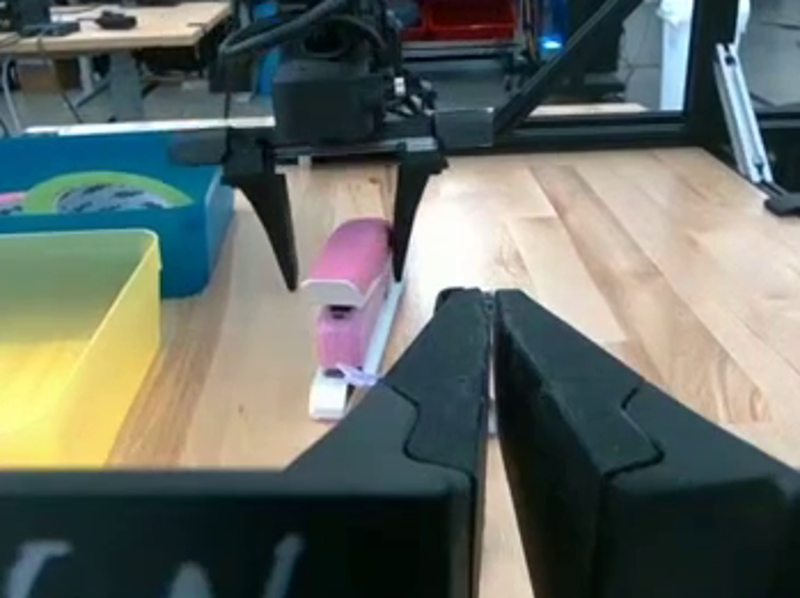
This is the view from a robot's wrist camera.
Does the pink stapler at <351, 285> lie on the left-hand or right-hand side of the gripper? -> left
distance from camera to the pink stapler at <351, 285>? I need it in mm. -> 340
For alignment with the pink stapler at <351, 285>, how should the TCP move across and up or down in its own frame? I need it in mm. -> left: 45, then down: 98
